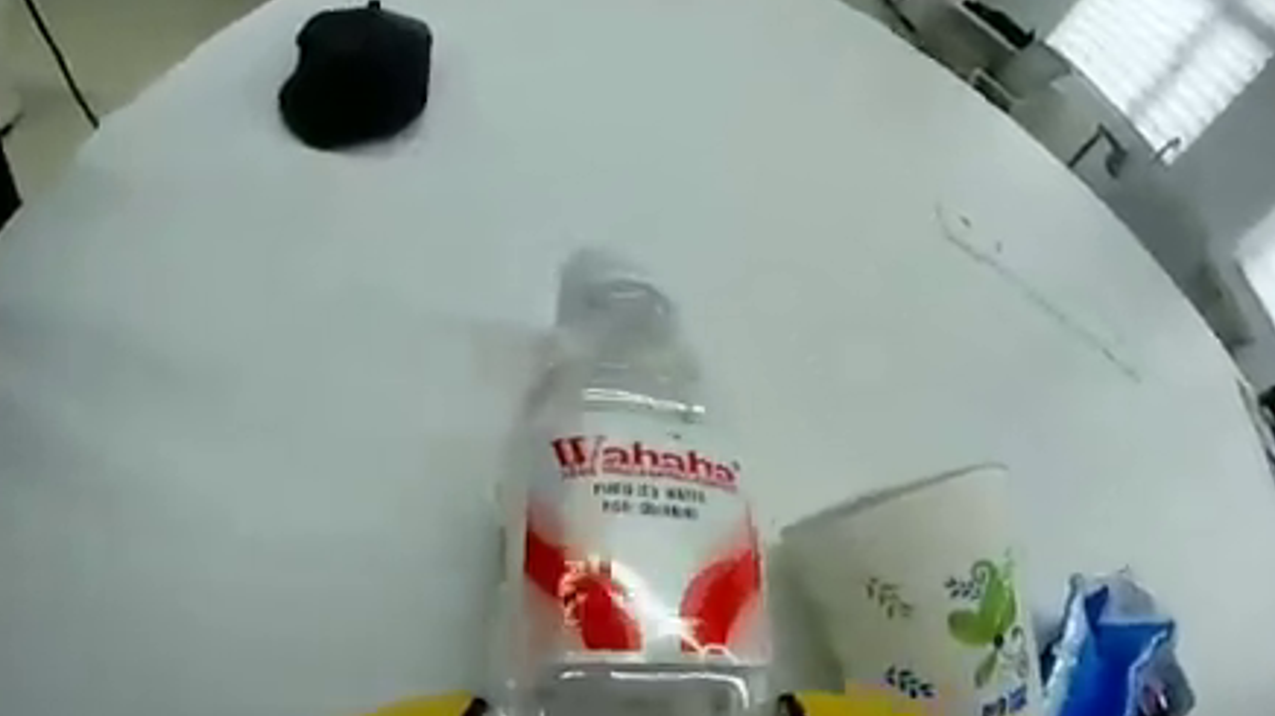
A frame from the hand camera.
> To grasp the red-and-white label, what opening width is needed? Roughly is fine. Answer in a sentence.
I'd put it at 4 cm.
